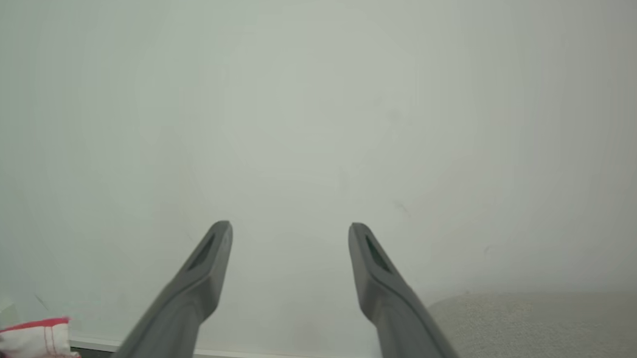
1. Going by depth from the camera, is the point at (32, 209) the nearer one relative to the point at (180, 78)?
No.
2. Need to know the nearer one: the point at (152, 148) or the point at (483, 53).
The point at (483, 53).
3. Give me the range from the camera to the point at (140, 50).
0.529 m.
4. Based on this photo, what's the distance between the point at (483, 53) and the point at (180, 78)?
0.503 m.
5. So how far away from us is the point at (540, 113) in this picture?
0.499 m.
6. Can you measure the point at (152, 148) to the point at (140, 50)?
0.175 m.
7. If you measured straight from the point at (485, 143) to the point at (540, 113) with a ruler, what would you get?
0.089 m.
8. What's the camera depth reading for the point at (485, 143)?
0.518 m.
